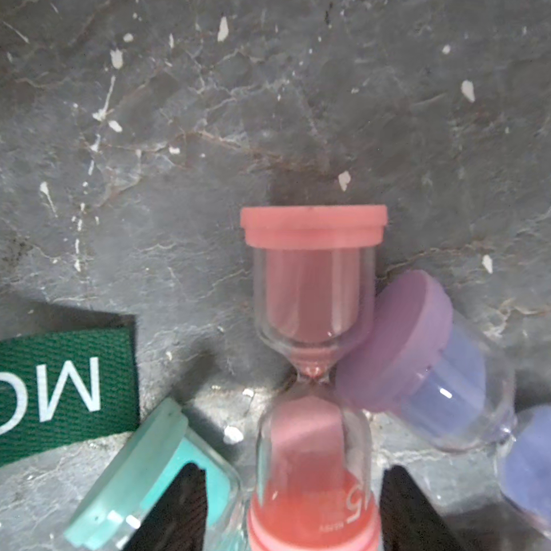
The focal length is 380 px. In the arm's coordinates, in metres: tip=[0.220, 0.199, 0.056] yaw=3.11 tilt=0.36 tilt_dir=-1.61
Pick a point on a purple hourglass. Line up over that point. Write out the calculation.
Purple hourglass: at (452, 370)
Where the gripper would land: (303, 393)
Offset right in the picture ≈ 0.043 m
Offset up in the picture ≈ 0.020 m
Picture right, in the arm's axes = (cos(yaw), sin(yaw)) = (cos(3.11), sin(3.11)) = (-1.000, 0.032)
Picture up, in the arm's axes = (-sin(yaw), cos(yaw)) = (-0.032, -1.000)
Move = offset right · picture right + offset up · picture up = 0.043 · (-1.000, 0.032) + 0.020 · (-0.032, -1.000) = (-0.044, -0.019) m
New position = tip + move = (0.220, 0.199) + (-0.044, -0.019) = (0.176, 0.180) m
Distance to move = √((-0.044)² + (-0.019)²) = 0.048 m
Lined up before moving (within 0.02 m)? 0.048 ≥ 0.02, so no
